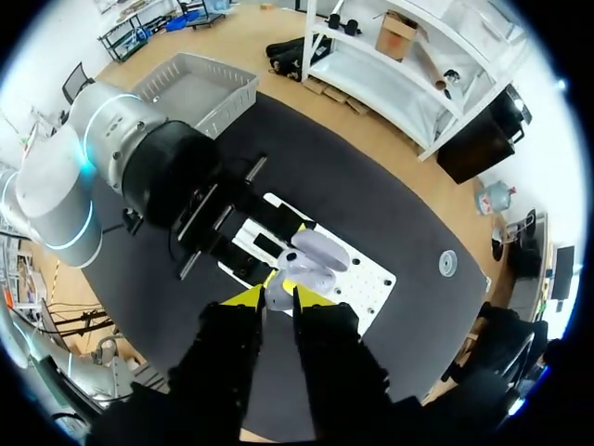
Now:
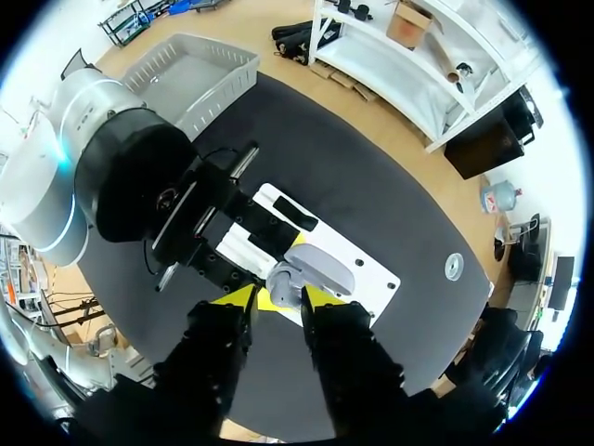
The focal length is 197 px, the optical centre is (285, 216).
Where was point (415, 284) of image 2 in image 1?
[411, 281]
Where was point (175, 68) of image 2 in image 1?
[179, 86]
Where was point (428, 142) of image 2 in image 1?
[420, 151]
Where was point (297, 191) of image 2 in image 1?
[297, 199]
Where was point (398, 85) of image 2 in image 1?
[389, 97]
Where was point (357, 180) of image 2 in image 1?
[350, 187]
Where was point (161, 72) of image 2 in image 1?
[165, 90]
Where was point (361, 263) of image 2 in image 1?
[358, 262]
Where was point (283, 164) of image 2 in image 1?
[283, 176]
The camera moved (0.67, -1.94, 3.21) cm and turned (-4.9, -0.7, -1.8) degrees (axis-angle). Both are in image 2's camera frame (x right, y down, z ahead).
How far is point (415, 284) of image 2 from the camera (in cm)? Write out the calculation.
Same point in image 1: (411, 281)
Lens distortion: too large to triangulate
Depth: about 30.4 cm
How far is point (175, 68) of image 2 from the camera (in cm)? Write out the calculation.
Same point in image 1: (179, 86)
Lens distortion: too large to triangulate
Depth: about 35.8 cm
